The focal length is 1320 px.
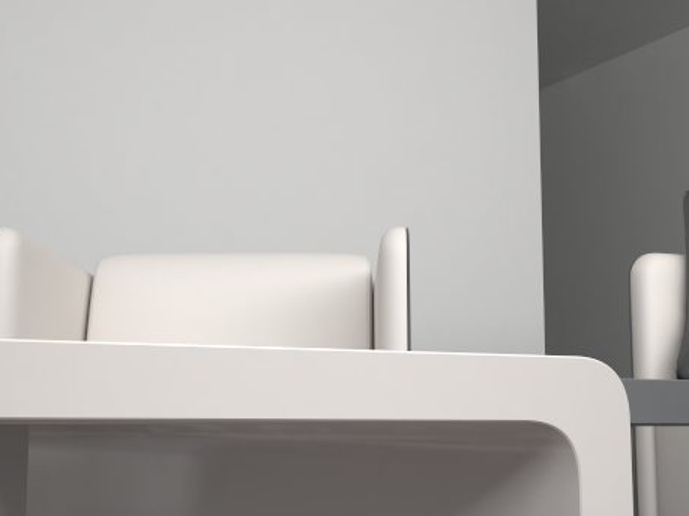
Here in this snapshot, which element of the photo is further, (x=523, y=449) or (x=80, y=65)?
(x=80, y=65)

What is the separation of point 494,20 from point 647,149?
1.99 meters

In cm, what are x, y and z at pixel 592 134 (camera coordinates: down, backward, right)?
(-68, -723, 136)

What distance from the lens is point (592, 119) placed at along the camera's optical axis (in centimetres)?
724

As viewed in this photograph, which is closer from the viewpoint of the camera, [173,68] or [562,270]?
[173,68]

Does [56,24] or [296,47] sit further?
[296,47]

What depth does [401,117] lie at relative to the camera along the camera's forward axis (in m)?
4.85

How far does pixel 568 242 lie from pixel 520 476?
7160mm

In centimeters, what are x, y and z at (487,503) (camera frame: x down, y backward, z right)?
(6, -35, 4)

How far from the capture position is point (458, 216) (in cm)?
490

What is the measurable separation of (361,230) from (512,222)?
632 millimetres

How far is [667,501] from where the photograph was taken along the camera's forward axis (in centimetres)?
261

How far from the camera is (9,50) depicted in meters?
4.29

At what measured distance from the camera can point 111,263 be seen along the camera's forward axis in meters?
3.02

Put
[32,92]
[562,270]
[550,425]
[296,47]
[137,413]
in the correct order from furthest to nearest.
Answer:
[562,270] → [296,47] → [32,92] → [550,425] → [137,413]

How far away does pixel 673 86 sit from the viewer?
660cm

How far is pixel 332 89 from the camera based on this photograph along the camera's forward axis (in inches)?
187

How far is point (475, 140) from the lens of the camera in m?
4.97

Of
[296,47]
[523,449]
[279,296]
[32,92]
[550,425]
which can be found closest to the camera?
[550,425]

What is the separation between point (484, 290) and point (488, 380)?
4628 millimetres

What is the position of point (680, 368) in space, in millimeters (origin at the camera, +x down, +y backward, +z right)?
(215, -2605, 658)

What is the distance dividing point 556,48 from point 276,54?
8.61ft

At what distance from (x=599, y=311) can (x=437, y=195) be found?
8.16ft
